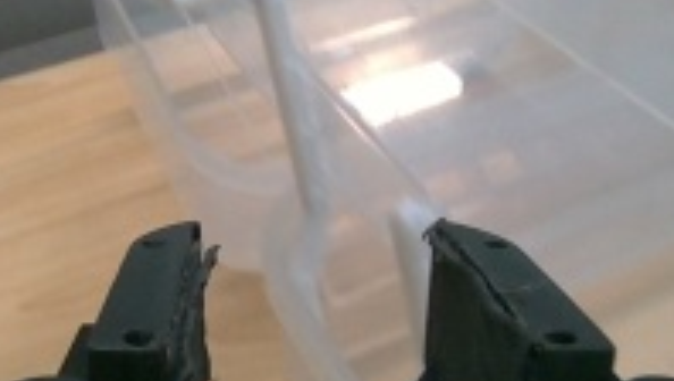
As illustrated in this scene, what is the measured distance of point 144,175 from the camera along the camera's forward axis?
1.247 feet

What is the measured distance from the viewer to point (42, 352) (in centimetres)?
29.7

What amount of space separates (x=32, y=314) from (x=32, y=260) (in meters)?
0.033

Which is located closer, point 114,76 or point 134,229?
point 134,229

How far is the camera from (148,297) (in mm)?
80

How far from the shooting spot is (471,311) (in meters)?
0.092

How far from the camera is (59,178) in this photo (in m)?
0.376

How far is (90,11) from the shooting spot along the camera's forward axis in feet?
5.494

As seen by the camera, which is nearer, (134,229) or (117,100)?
(134,229)

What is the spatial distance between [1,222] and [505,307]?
324mm

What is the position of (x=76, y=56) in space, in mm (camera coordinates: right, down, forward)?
(-559, -288, 1545)

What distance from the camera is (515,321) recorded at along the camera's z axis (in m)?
0.082

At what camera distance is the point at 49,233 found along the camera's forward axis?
0.347 m

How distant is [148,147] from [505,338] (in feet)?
1.115

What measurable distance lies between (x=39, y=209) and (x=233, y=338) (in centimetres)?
12.9

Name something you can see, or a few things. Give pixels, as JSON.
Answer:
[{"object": "clear plastic bin", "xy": [321, 328]}]

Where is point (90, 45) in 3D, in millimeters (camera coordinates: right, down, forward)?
(-536, -314, 1567)
